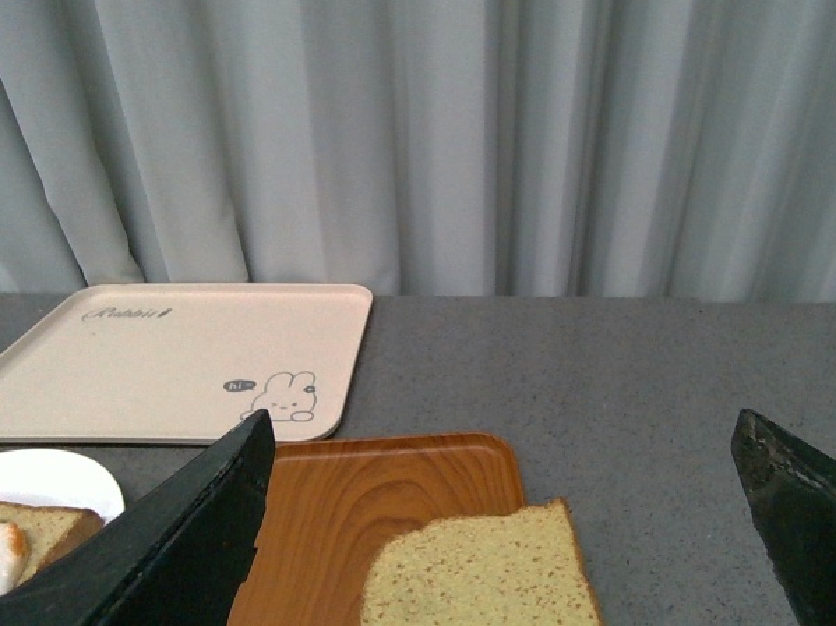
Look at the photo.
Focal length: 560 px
1. The orange tray at (342, 497) is to the right of the end effector, true?
no
2. how far till the fingertips are even with the bread at (472, 570)
14.4 centimetres
3. need the TCP aimed at the orange tray at (342, 497), camera frame up or down?
down
4. How much up or down, in end-effector terms, separates the jaws' aim from the bread at (472, 570)?
down 26.0 centimetres
